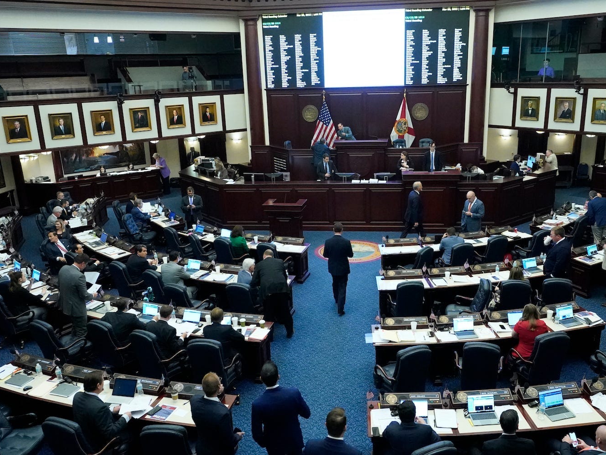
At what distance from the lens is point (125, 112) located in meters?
18.2

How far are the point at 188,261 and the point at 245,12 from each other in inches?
428

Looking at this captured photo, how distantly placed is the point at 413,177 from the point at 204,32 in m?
9.05

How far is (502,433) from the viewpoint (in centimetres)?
515

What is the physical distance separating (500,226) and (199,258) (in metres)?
8.23

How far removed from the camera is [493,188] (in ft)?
46.9

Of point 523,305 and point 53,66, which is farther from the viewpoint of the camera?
point 53,66

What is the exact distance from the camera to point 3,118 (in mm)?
15931

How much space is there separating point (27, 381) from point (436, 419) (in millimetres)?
5123

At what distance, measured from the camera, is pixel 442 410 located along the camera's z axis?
19.2ft

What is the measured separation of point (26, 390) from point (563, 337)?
6742 mm

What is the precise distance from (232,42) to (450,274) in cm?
1745

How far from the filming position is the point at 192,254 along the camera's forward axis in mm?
12498

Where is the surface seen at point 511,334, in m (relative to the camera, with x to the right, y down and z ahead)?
(2.98, 1.53, 7.46)

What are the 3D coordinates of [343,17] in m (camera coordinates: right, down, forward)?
(1.34, -6.91, 17.30)

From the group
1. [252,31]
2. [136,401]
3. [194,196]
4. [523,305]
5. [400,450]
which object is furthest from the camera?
[252,31]

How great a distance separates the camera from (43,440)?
6389 mm

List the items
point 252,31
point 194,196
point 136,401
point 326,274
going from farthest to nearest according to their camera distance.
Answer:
point 252,31 > point 194,196 > point 326,274 > point 136,401

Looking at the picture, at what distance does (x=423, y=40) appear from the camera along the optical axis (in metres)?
17.1

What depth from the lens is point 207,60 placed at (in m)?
23.5

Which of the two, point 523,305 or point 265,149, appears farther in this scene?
point 265,149

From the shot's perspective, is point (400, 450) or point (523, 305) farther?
point (523, 305)

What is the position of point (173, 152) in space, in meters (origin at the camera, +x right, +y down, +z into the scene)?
(-5.48, -3.19, 22.63)
